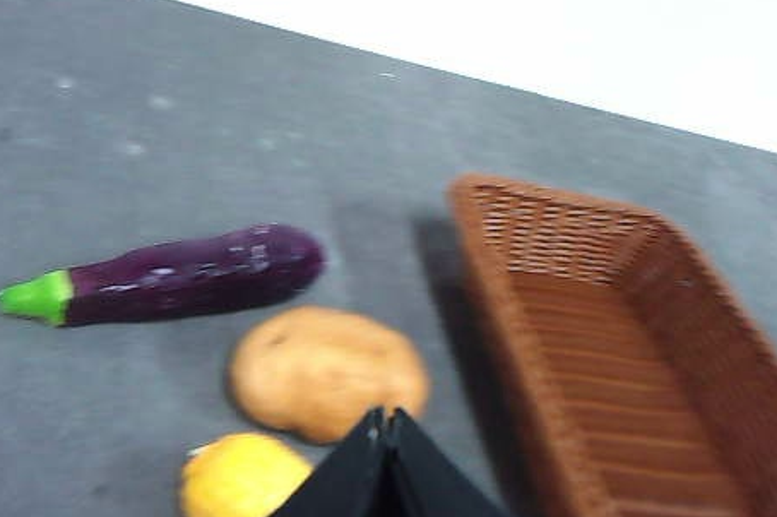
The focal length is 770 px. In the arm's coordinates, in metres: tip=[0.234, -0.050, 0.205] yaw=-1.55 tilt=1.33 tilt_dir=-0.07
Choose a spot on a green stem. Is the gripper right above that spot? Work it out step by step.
Green stem: pixel (38, 298)
Going straight down, the gripper lands: below the image
Offset right in the image ≈ -0.110 m
Offset up in the image ≈ 0.197 m
Image right, in the arm's axes = (cos(yaw), sin(yaw)) = (cos(-1.55), sin(-1.55)) = (0.021, -1.000)
Image up, in the arm's axes = (-sin(yaw), cos(yaw)) = (1.000, 0.021)
Move = offset right * image right + offset up * image up = -0.110 * (0.021, -1.000) + 0.197 * (1.000, 0.021) = (0.195, 0.114) m
New position = tip + move = (0.234, -0.050) + (0.195, 0.114) = (0.429, 0.064) m
Distance to move = sqrt(0.195^2 + 0.114^2) = 0.226 m
Lined up (within 0.02 m)? 0.226 >= 0.02, so no
